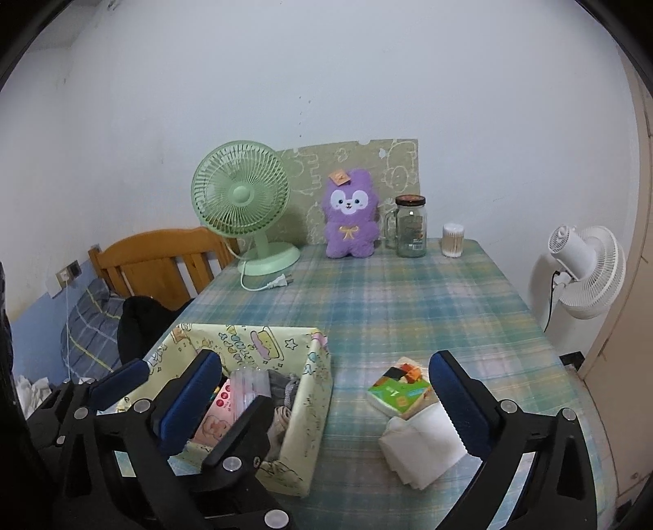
Question: Reading this photo left to right like a line of text, which comes first, the green fan at (241, 190) or the purple plush at (350, 205)?
a: the green fan
b: the purple plush
Answer: a

Question: To separate the green fan at (241, 190) from the purple plush at (350, 205) by inserting the gripper between them, on which side of the purple plush at (350, 205) does it enter in the image, right or left?
a: right
b: left
Answer: b

